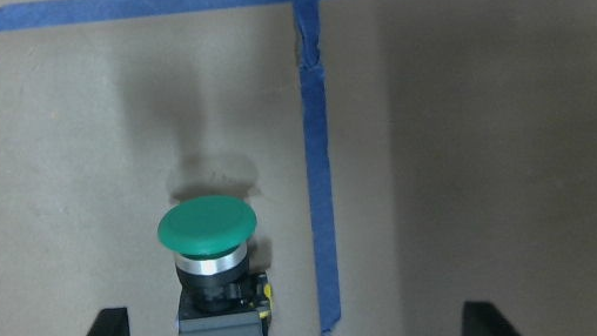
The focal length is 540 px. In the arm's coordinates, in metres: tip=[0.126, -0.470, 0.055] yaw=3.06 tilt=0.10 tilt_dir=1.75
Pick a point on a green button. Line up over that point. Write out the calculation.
Green button: pixel (208, 232)
Spot straight below the gripper: (274, 219)
Error right in the picture ~ -0.027 m
Error up in the picture ~ 0.007 m (as if seen from straight overhead; perspective puts the point's pixel below the landing spot)
Picture right, in the arm's axes = (cos(yaw), sin(yaw)) = (cos(3.06), sin(3.06)) = (-0.997, 0.082)
Picture up, in the arm's axes = (-sin(yaw), cos(yaw)) = (-0.082, -0.997)
Move = error right * picture right + error up * picture up = -0.027 * (-0.997, 0.082) + 0.007 * (-0.082, -0.997) = (0.026, -0.009) m
Target = tip + move = (0.126, -0.470) + (0.026, -0.009) = (0.152, -0.479) m
Distance to move = sqrt(0.026**2 + (-0.009)**2) = 0.028 m
Lined up to begin with (within 0.02 m)? 0.028 >= 0.02, so no
